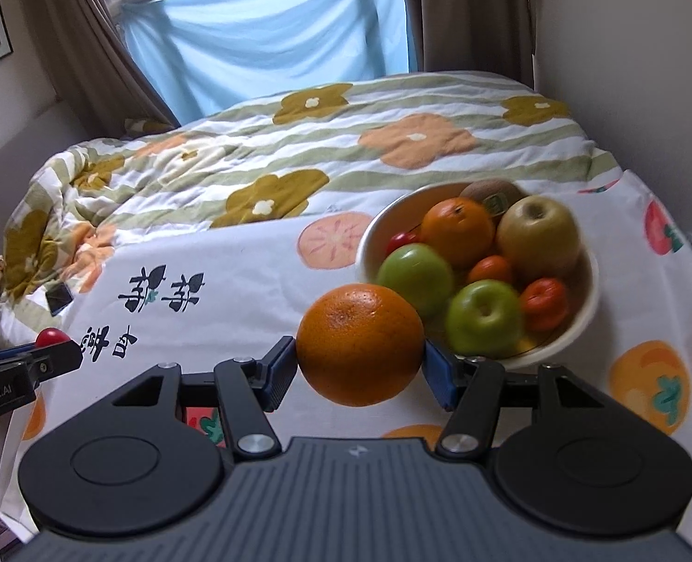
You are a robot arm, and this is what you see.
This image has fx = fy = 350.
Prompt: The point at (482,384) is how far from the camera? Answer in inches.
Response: 3.2

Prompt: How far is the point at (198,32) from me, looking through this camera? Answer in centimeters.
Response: 115.5

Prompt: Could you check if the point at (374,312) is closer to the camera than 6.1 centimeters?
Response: No

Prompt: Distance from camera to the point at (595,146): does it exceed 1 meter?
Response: No

